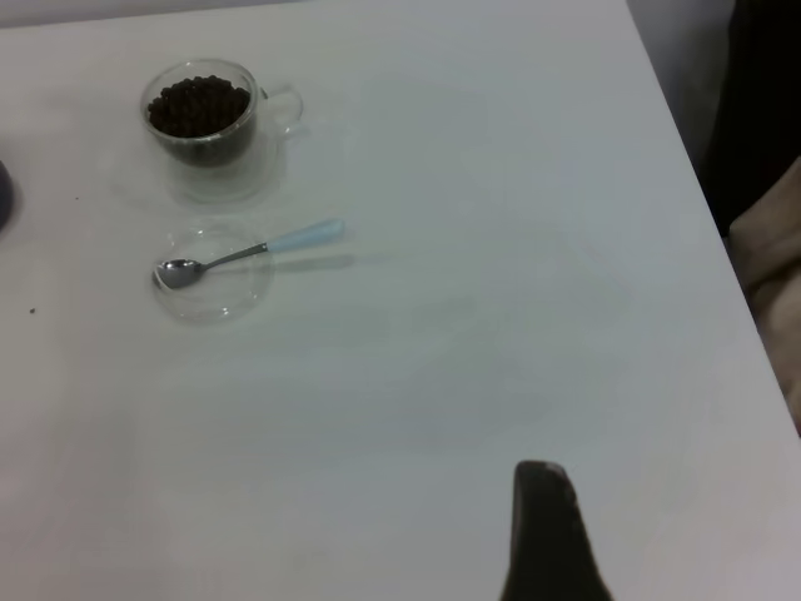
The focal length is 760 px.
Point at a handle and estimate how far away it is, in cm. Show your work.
Location: (329, 231)
Edges: (269, 250), (343, 225)
Apparent size = sqrt((343 - 269)^2 + (250 - 225)^2) = 78 px
True size: about 5.9 cm
Depth = focal length * true size / apparent size = 760 * 5.9 / 78 = 57.5 cm
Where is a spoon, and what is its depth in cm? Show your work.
Location: (173, 274)
Edges: (153, 279), (344, 231)
Apparent size = sqrt((344 - 153)^2 + (279 - 231)^2) = 197 px
True size: about 14.6 cm
Depth = focal length * true size / apparent size = 760 * 14.6 / 197 = 56.3 cm
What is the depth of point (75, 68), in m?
0.695
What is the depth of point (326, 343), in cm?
54.0
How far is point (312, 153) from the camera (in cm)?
63.4
